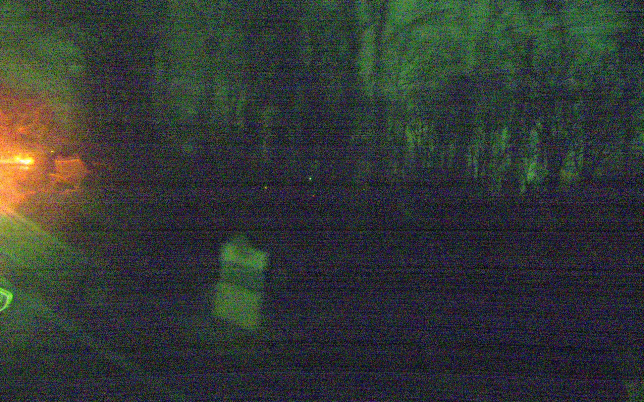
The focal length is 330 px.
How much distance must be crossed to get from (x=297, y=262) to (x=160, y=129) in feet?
19.6

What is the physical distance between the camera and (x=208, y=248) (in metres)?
8.30

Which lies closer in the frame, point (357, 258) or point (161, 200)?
point (357, 258)

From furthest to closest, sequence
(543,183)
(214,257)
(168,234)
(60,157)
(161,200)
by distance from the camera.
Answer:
(60,157) → (161,200) → (168,234) → (214,257) → (543,183)

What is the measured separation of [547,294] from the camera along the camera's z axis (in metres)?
5.21

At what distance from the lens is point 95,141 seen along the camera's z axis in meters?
16.6

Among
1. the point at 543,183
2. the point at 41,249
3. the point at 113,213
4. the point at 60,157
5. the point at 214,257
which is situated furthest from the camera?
the point at 60,157

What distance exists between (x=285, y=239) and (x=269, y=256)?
0.88 metres

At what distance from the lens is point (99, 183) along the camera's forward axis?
38.4 feet

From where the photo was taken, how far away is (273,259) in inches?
269

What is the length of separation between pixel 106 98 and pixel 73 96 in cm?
558

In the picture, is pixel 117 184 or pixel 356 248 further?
pixel 117 184

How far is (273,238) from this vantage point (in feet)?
23.4

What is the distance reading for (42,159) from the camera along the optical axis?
23248 millimetres

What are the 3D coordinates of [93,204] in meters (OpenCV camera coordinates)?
(-8.34, -0.21, 12.01)

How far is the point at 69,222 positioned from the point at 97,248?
522cm

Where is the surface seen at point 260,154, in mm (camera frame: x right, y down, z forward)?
(-2769, -2373, 14630)

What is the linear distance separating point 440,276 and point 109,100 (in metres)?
16.5

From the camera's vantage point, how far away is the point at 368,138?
822 cm

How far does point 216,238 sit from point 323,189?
10.1 ft

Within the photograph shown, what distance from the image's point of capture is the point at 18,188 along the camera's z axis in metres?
23.7

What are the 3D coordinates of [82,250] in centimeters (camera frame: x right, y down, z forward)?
(-513, 82, 704)

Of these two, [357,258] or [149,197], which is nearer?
[357,258]
